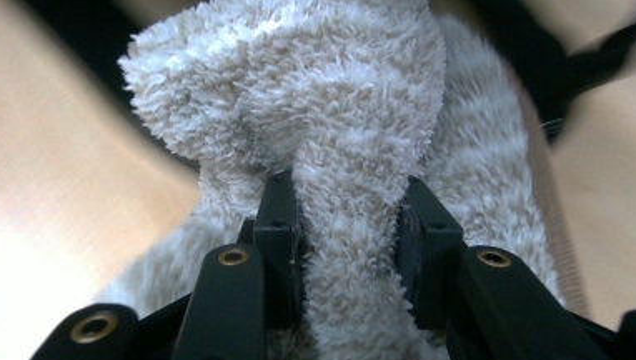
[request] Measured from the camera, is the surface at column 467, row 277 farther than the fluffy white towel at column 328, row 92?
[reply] no
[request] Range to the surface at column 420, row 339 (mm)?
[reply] The surface at column 420, row 339 sits about 80 mm away.
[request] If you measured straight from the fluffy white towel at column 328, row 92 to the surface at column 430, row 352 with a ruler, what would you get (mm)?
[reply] Approximately 64 mm.
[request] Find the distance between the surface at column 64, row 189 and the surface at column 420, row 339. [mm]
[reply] Estimated: 122 mm.
